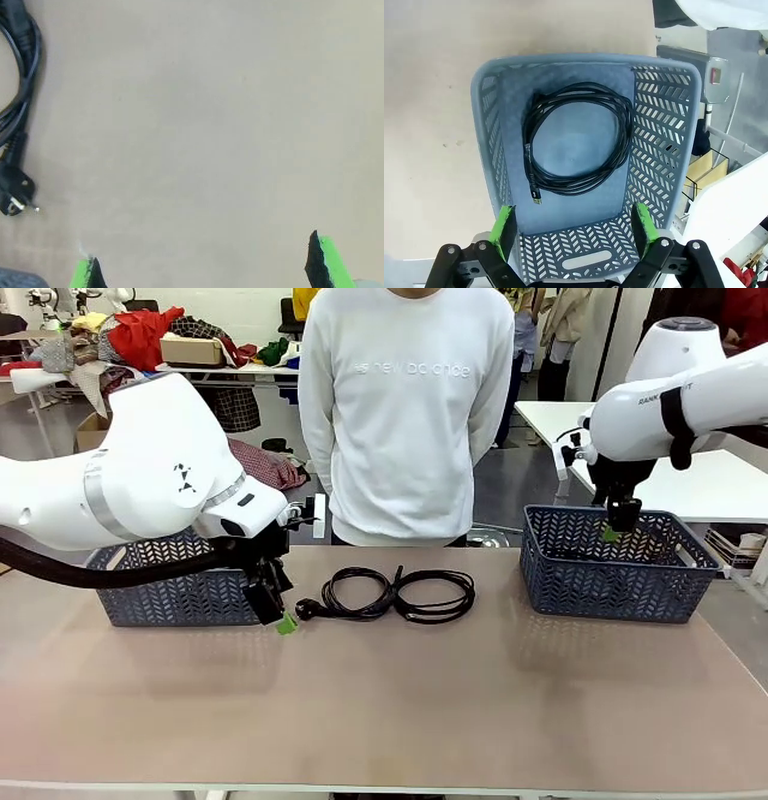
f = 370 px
1. How much distance separates the camera from the chunky plug at (11, 194)?
(A) 26.9 cm
(B) 48.3 cm
(A)
2. What's the distance from my viewpoint to the surface at (242, 210)?
(A) 28.7 cm
(B) 19.5 cm
(A)
3. I'd like to know the distance between the chunky plug at (11, 194) and the surface at (242, 210).
(A) 33.5 cm
(B) 61.6 cm
(C) 18.2 cm
(C)
4. I'd like the distance from the camera to the surface at (335, 20).
(A) 40.2 cm
(B) 13.3 cm
(C) 19.3 cm
(D) 27.8 cm
(D)
5. In this picture, how far from the camera is the surface at (233, 235)?
(A) 28.7 cm
(B) 7.3 cm
(C) 14.5 cm
(A)
6. Roughly how far is the surface at (335, 20) from the surface at (79, 49) in the actual scene?
(A) 32.6 cm
(B) 21.1 cm
(C) 13.6 cm
(B)
